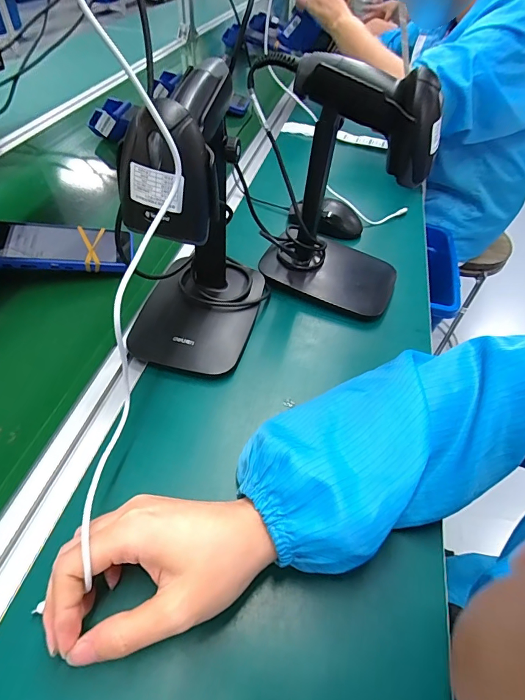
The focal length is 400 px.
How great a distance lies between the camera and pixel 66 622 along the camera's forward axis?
22.3cm

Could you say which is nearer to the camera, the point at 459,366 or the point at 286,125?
the point at 459,366

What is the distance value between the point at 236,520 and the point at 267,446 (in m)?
0.056

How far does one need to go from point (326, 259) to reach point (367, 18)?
1.695 meters

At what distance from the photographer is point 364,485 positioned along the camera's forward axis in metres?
0.270

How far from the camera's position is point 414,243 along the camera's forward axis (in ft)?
1.982

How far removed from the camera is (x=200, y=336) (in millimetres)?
421

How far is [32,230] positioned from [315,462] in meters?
0.462

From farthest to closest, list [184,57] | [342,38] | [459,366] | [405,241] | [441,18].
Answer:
[184,57]
[441,18]
[342,38]
[405,241]
[459,366]

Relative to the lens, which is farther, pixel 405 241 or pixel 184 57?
pixel 184 57

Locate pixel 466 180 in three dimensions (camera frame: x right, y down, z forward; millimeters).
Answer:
(469, -389, 908)

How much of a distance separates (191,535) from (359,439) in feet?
0.457

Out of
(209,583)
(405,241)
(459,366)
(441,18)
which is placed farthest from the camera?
(441,18)

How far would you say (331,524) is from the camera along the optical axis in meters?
0.252

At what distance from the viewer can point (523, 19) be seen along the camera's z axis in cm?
70.2

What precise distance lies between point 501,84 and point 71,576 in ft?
3.191

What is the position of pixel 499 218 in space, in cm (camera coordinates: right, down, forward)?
(56.6, -31.3, 94.6)

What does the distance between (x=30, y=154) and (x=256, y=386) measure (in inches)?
32.13

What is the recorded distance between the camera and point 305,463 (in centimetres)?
27.2

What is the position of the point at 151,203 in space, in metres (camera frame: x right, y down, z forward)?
(-0.078, -0.102, 0.277)

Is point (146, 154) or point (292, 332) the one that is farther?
point (292, 332)

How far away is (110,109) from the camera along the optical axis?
795 mm

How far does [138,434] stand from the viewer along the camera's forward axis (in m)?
0.356
